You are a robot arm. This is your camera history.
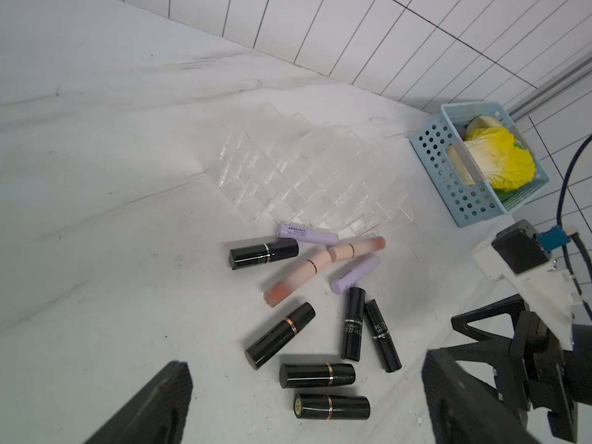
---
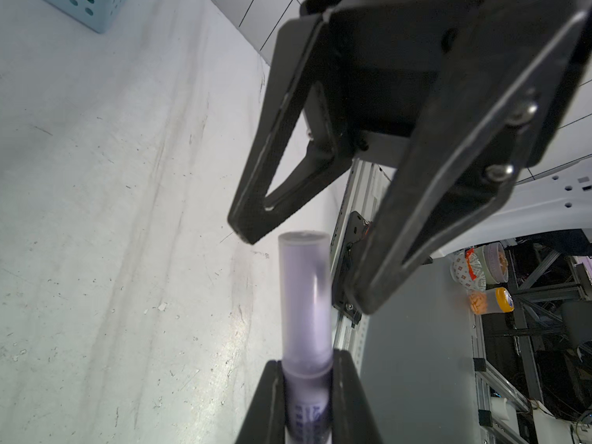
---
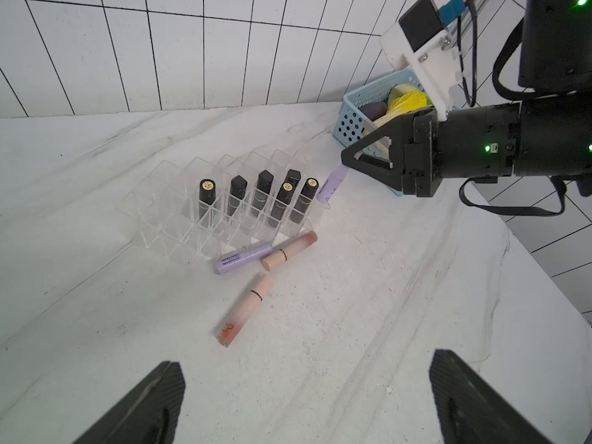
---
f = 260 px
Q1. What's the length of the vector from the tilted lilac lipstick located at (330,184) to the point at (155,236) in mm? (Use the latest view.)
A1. Looks like 232 millimetres.

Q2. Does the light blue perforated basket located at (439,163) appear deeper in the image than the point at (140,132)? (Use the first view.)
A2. Yes.

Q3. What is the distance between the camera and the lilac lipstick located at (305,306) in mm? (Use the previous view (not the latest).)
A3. About 79 millimetres from the camera.

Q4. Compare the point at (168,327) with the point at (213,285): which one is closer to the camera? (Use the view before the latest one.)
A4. The point at (168,327) is nearer.

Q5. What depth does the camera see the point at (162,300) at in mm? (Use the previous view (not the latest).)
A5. It's 271 millimetres away.

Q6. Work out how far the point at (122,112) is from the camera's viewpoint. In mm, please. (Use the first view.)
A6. 279 millimetres from the camera.

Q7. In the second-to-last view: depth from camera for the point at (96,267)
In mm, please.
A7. Around 243 millimetres.

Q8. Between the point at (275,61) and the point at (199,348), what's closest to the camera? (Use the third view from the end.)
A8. The point at (199,348) is closer.

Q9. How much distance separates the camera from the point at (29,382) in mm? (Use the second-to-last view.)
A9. The camera is 197 millimetres from the point at (29,382).

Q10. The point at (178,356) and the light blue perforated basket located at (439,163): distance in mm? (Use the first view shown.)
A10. Close to 494 millimetres.

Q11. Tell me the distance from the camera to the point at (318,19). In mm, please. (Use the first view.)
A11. 412 millimetres.

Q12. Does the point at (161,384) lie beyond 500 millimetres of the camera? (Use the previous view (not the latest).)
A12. No.

